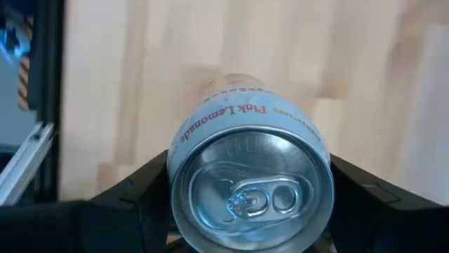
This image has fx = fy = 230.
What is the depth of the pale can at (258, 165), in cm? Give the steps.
Physical size ≈ 5.9 cm
Opposite edges: (166, 165), (330, 165)
Size in pixels = 330 - 166 = 164 px
Depth = focal length × physical size / size in pixels = 230 × 5.9 / 164 = 8.3 cm
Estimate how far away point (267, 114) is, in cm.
8.2
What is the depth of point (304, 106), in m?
0.31
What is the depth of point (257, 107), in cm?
8.4
